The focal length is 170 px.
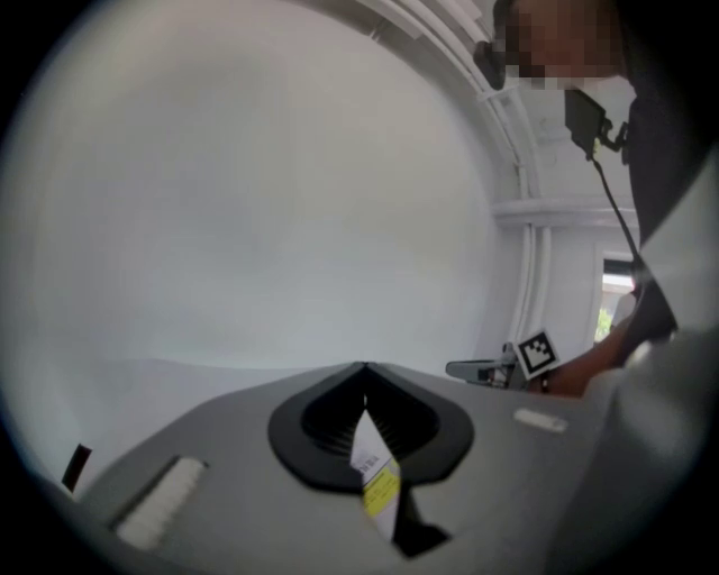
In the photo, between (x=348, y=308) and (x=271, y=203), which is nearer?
(x=271, y=203)

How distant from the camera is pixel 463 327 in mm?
1095

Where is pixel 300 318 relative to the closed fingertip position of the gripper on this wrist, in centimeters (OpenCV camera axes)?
(-21.1, 6.3, 44.8)

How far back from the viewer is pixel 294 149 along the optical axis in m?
0.452

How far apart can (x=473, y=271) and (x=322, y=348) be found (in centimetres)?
109.4

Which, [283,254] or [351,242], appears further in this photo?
[351,242]

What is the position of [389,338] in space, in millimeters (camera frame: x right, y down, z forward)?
(138, 253, 764)

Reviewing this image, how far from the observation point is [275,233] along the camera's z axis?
478mm

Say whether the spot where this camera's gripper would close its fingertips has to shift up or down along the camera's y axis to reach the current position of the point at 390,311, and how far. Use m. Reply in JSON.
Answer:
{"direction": "down", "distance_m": 0.068}

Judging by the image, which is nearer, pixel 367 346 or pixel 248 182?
pixel 248 182

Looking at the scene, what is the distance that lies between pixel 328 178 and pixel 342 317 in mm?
507

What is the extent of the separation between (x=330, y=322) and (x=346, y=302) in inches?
3.77

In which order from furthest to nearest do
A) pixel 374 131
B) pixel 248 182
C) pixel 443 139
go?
pixel 443 139
pixel 374 131
pixel 248 182

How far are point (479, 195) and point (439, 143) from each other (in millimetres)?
513

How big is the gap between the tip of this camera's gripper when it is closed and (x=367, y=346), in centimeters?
64.1

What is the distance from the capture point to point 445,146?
0.786 meters

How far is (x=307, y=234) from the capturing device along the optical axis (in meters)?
0.527

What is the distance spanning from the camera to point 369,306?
68.6 centimetres

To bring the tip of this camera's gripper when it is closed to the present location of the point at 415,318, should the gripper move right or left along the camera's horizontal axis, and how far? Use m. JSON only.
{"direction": "right", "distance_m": 0.272}

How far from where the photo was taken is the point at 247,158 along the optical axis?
15.36 inches

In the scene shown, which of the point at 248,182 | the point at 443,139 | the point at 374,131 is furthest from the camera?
the point at 443,139

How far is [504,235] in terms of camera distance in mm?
1278

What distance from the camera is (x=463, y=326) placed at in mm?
1093

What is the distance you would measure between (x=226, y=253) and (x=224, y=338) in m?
0.268

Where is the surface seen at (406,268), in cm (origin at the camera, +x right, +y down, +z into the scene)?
(21.0, -7.0, 75.0)

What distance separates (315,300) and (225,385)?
0.424 m

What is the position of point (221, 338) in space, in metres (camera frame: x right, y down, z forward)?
(-0.436, 0.172, 0.437)
